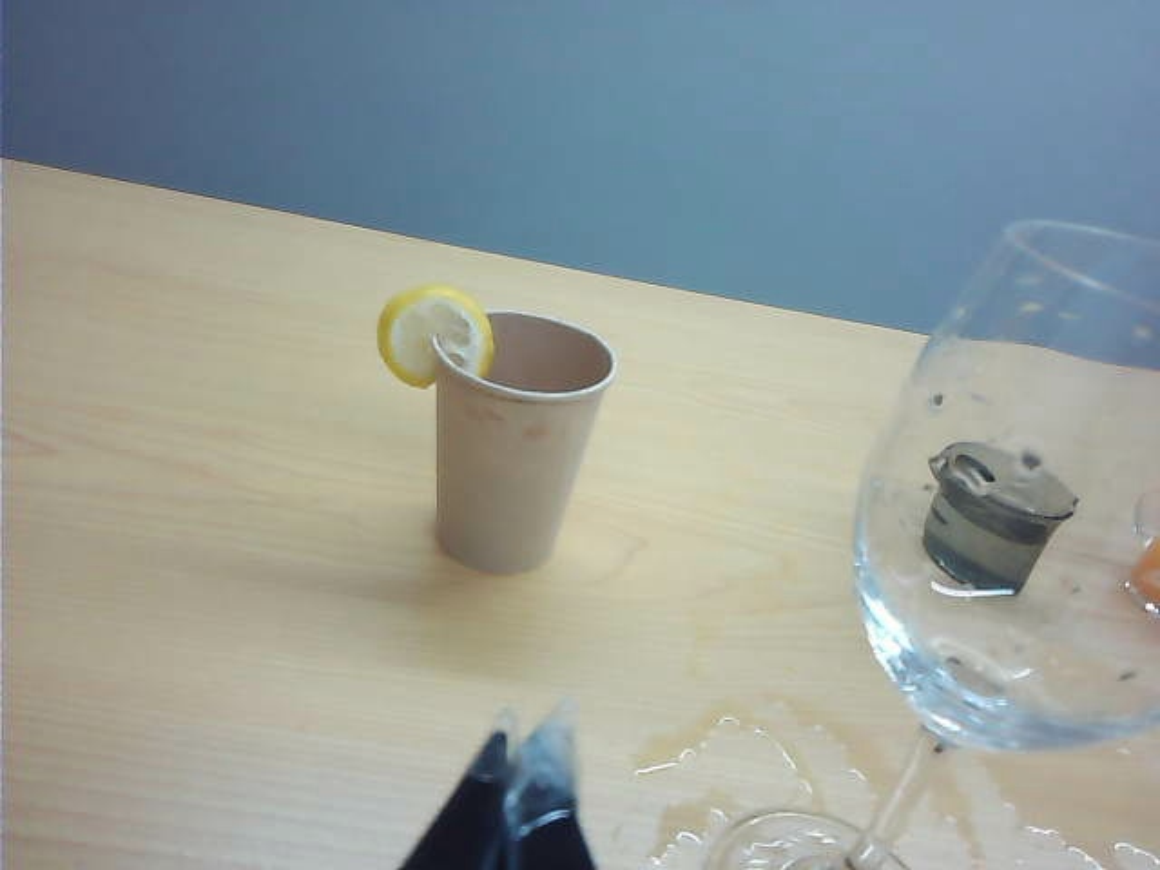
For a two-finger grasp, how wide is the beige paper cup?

About 2.3 in

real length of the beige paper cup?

About 4.4 in

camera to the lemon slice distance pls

About 12.5 in

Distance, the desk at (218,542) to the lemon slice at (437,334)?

About 4.8 in

